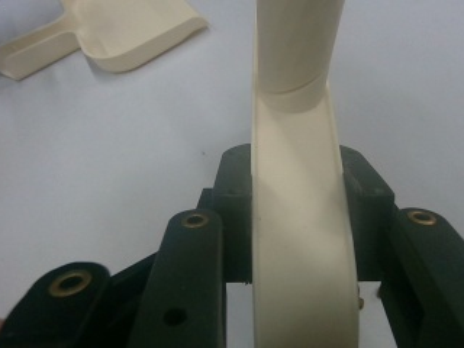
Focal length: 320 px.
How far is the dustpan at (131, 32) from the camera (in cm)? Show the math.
True size ≈ 17.8 cm
Edges: (8, 42), (200, 28)
Size in the image = √((200 - 8)² + (42 - 28)²) = 193 px
Depth = focal length × true size / size in the image = 320 × 17.8 / 193 = 29.5 cm
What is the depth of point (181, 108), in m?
0.238
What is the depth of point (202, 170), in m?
0.206
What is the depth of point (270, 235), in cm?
7.8
